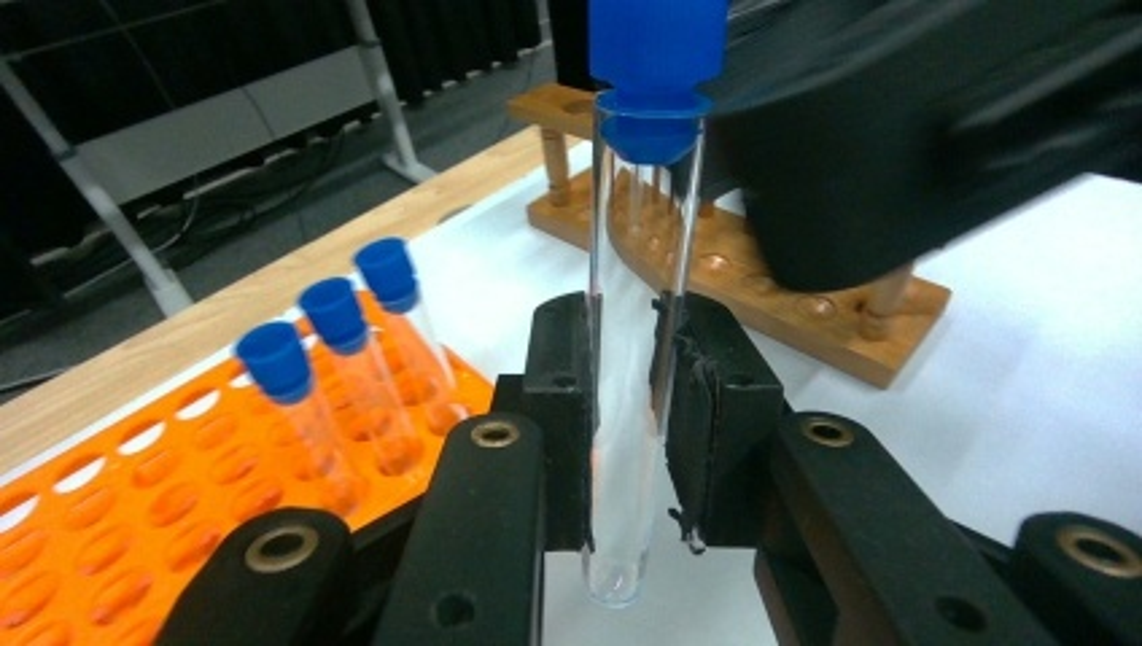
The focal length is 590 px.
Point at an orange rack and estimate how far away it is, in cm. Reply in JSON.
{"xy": [119, 515], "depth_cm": 20.3}
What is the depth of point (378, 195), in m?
1.777
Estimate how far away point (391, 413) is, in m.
0.197
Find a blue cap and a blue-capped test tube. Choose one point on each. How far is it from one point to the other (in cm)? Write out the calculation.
Blue cap: pixel (270, 353), depth: about 15.1 cm
Blue-capped test tube: pixel (327, 302), depth: about 16.5 cm
Offset across the image: about 1.7 cm
Depth offset = 16.5 - 15.1 = 1.4 cm
Total distance = sqrt(offset across the image^2 + depth offset^2) = sqrt(1.7^2 + 1.4^2) = 2.2 cm
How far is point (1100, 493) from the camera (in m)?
0.217
